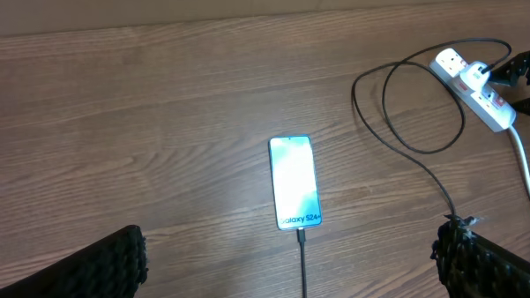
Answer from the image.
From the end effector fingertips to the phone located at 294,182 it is 40.1 centimetres.
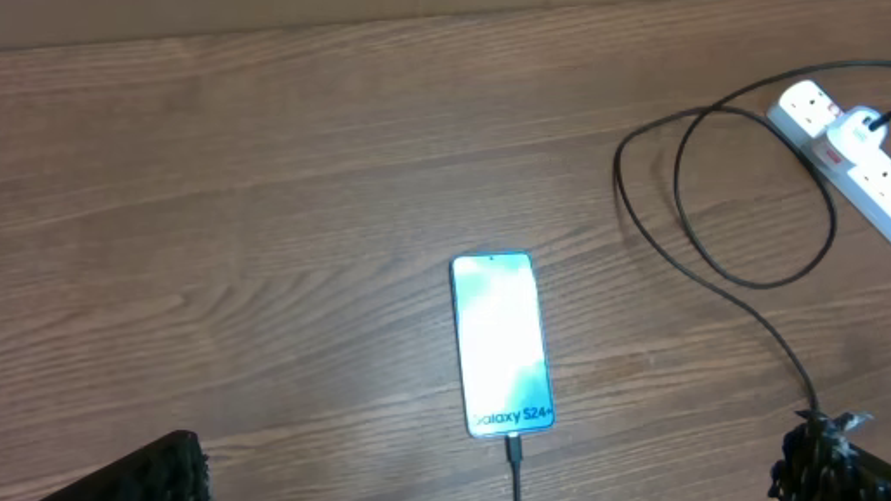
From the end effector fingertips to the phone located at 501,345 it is 40.0 centimetres.
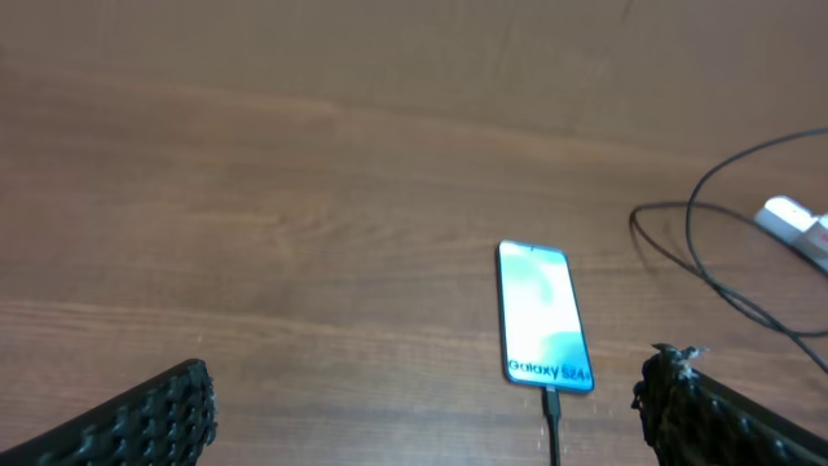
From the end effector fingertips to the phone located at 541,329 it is 30.8 centimetres.
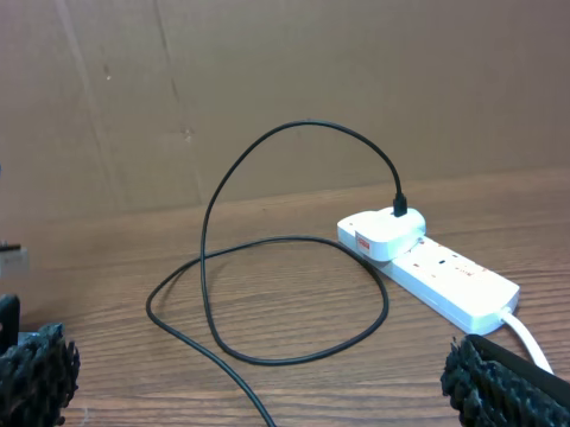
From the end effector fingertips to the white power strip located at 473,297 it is 28.8 centimetres.
